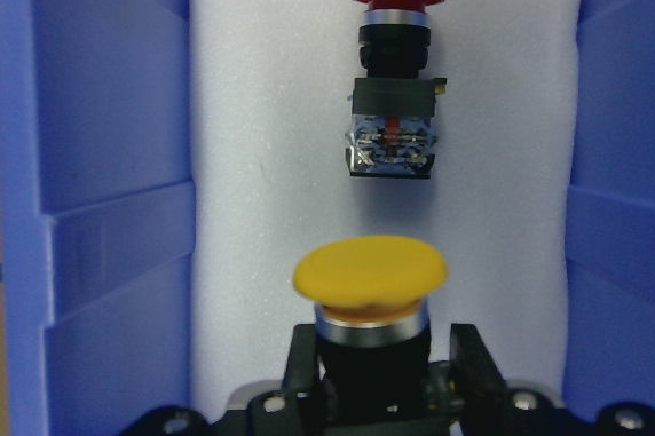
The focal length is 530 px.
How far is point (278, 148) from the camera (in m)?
0.232
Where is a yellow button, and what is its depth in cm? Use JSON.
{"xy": [383, 272], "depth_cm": 14.3}
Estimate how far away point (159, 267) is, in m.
0.209
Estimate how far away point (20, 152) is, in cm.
14.2
